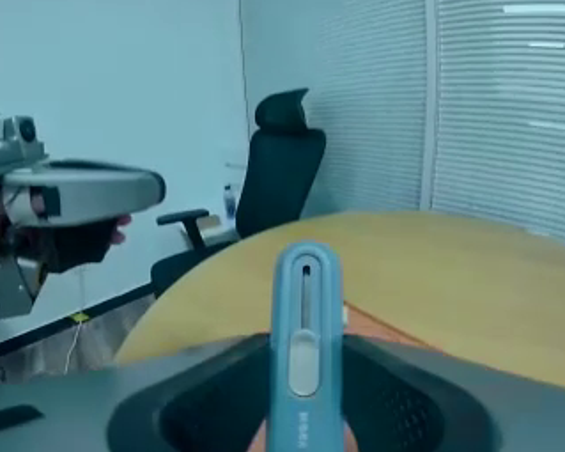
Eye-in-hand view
closer one? the spot at pixel (195, 25) / the knife at (301, 364) knife at (301, 364)
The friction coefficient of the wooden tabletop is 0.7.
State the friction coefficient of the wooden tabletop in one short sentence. The wooden tabletop's friction coefficient is 0.7.
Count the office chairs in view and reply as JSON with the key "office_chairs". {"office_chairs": 1}
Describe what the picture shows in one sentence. A gripper holds a blue tool with a sliding button in front of a round-edged wooden table, with a black office chair, window blinds and another robotic device held by a hand in the background.
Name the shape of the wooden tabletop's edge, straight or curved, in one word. Curved
